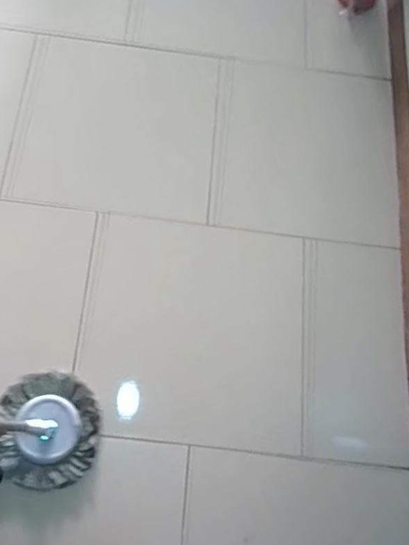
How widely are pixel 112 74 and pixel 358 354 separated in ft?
3.896

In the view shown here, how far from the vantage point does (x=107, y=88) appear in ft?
5.212

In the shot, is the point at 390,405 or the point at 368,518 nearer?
the point at 368,518

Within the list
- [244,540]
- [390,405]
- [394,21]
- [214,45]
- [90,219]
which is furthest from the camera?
[214,45]

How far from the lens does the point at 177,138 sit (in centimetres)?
157.5

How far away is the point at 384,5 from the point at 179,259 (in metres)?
1.160

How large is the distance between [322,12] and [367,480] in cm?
156.0

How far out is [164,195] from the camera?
161.1 centimetres

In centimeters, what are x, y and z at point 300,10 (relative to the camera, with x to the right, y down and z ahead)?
(37.3, -103.9, 200.8)

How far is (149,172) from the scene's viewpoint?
5.243 ft

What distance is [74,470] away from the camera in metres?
1.182

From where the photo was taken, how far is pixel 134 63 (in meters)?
1.566

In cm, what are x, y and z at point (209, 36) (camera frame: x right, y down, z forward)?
(1.7, -99.0, 208.7)

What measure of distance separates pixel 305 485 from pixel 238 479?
6.59 inches

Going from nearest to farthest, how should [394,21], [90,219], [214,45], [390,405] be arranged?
[90,219] < [390,405] < [394,21] < [214,45]

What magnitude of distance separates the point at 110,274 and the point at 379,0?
1.320 metres

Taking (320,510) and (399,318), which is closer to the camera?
(320,510)

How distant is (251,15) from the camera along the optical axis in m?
2.049

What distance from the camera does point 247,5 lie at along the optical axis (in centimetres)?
202.3

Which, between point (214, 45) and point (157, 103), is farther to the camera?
point (214, 45)

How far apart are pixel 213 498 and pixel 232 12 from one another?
180.5cm

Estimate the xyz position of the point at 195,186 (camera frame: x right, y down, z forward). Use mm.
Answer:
(-31, -276, 1588)

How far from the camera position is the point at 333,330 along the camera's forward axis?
1664mm
